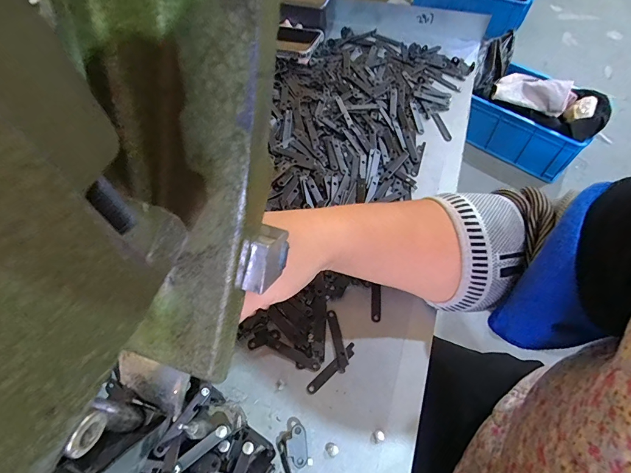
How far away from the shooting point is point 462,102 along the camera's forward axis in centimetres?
47.4

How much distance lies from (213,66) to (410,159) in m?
0.353

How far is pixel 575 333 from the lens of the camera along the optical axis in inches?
10.03

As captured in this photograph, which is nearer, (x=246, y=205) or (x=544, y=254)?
(x=246, y=205)

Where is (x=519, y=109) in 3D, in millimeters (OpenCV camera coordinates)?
(764, -477, 1331)

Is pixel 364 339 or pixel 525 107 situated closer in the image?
pixel 364 339

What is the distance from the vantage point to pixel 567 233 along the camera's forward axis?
0.823ft

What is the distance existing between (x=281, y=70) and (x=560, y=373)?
0.471 m

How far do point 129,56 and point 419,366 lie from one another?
0.977 ft

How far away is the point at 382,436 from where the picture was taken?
0.907 ft

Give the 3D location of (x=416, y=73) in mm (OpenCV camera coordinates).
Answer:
(144, -231, 503)

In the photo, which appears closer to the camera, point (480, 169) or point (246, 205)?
point (246, 205)

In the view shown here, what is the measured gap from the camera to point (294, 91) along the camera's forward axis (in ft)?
1.539

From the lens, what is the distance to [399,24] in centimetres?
55.4

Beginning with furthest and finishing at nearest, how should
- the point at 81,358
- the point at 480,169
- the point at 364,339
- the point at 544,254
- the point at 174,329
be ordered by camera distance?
the point at 480,169 → the point at 364,339 → the point at 544,254 → the point at 174,329 → the point at 81,358

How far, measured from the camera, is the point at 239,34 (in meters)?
0.092

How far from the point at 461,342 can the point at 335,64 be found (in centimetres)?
43.7

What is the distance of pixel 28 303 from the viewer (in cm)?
5.5

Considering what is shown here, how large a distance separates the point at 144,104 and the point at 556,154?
1569 mm

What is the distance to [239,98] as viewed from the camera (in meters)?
0.100

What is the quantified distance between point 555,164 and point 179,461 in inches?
61.35

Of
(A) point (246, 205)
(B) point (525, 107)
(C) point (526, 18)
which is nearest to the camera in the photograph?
(A) point (246, 205)

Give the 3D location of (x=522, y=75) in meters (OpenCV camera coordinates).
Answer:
(0.802, -0.622, 1.376)
